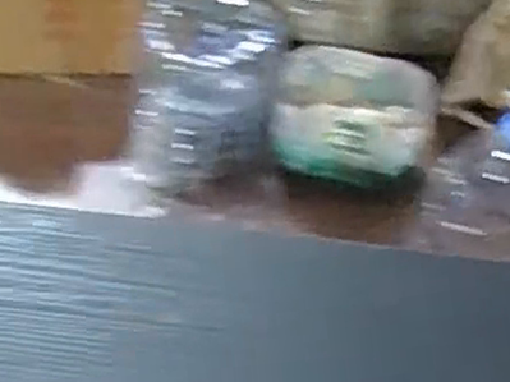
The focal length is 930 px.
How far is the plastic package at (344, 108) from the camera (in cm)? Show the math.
Endpoints: (271, 117), (437, 116)
Real size ≈ 11.7 cm
Size in the image = √((437 − 271)² + (117 − 116)²) = 166 px
Depth = focal length × real size ÷ size in the image = 930 × 11.7 ÷ 166 = 65.5 cm
